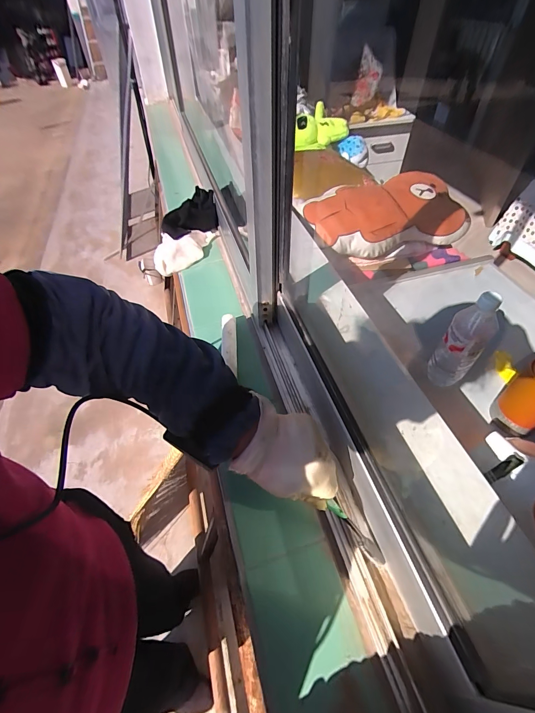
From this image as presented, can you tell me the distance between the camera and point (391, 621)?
1.064 feet

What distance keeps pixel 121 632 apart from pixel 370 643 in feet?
0.895

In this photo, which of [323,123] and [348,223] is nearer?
[348,223]

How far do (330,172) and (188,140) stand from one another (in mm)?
476

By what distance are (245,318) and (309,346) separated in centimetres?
19.5

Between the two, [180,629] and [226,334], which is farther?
[180,629]

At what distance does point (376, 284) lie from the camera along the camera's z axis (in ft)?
2.948

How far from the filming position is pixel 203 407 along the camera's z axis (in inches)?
12.74

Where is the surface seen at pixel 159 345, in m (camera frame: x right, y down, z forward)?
(-0.106, -0.011, 0.329)

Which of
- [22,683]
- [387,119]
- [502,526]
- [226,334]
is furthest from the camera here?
[387,119]

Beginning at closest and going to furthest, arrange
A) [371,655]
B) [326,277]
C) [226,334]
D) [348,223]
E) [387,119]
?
1. [371,655]
2. [226,334]
3. [326,277]
4. [348,223]
5. [387,119]

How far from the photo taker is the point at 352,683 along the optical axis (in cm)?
30.6

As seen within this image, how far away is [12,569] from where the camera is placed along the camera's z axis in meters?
0.222

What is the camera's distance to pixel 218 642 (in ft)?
3.154

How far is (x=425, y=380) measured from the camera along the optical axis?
0.722 m

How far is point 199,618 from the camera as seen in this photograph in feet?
3.317

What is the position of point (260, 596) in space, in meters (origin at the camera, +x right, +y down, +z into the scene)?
(-0.008, 0.255, 0.355)

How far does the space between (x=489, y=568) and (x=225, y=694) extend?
0.894 m

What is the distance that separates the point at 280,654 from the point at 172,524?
3.240 feet

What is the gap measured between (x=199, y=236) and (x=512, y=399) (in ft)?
2.337

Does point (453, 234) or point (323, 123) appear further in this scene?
point (323, 123)

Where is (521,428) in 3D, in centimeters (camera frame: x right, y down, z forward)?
(45.4, 12.9, 59.8)

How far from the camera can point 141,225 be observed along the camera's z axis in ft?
8.267
